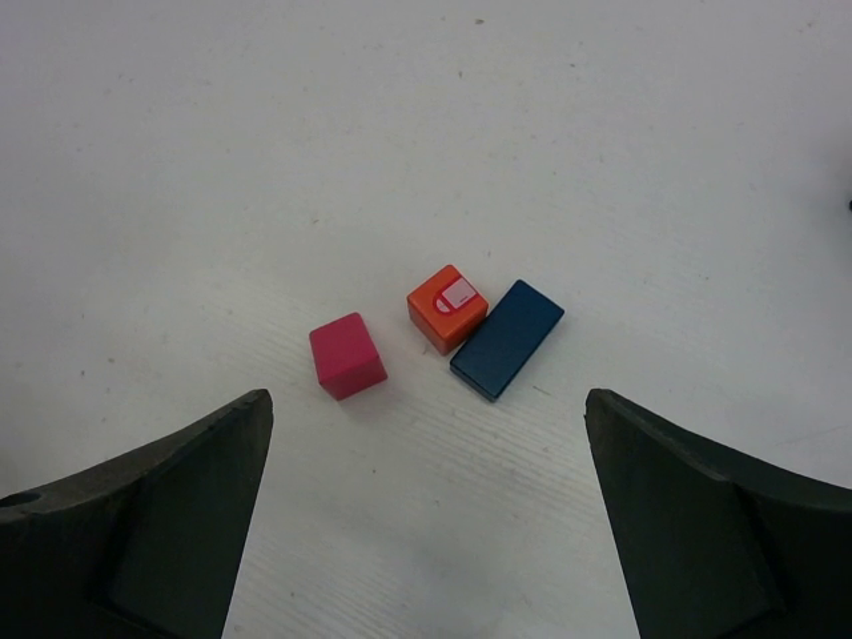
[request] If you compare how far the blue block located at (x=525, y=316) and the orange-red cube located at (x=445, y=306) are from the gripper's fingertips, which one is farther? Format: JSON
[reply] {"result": "blue block"}
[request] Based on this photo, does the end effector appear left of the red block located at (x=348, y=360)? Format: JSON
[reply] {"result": false}
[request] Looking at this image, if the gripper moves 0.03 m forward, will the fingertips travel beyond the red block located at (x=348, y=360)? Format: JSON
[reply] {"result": false}
